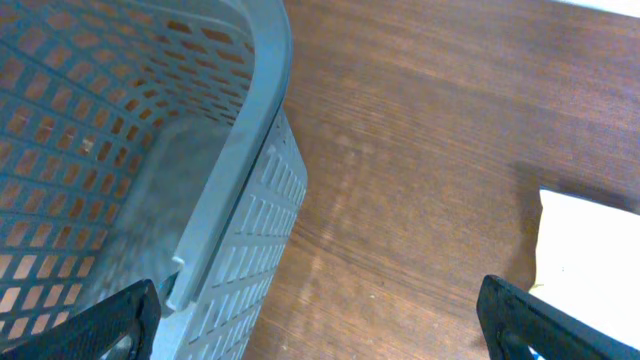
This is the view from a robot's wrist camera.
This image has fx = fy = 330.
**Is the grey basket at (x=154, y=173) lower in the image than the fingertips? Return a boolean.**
False

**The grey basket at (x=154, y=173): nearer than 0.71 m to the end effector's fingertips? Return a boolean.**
True

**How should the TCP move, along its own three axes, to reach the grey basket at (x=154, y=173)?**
0.227 m to the left, then 0.113 m down, then 0.328 m forward

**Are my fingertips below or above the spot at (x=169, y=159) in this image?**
Below

